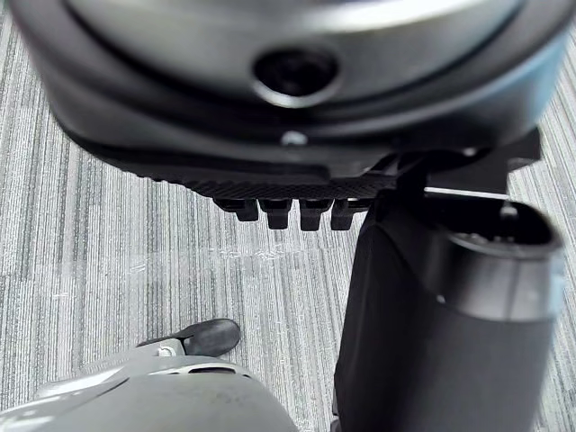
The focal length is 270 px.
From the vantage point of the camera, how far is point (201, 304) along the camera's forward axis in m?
0.567

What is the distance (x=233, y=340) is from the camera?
1.764 ft

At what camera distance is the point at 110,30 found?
0.118 feet

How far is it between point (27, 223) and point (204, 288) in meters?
0.384

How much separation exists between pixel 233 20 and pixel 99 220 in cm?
67.3

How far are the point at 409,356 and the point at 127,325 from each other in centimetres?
64.5

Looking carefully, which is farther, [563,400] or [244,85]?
[563,400]

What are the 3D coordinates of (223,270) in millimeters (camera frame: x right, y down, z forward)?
(-167, 86, 583)

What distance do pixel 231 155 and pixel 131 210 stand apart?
0.636 metres

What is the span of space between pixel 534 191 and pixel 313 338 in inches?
31.13

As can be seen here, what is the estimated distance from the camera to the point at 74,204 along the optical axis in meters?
0.564

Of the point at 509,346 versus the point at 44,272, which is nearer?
the point at 509,346

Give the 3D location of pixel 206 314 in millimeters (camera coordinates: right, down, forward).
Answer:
(-197, 175, 565)

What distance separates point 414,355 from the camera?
4.2cm

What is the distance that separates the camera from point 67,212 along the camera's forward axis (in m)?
0.560

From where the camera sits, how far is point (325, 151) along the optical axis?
4.6 cm

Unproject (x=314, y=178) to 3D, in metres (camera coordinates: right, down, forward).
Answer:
(0.003, -0.010, 0.054)

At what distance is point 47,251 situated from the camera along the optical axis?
542 mm

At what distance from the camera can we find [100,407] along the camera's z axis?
0.473ft

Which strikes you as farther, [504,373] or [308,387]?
[308,387]

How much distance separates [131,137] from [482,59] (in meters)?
0.056
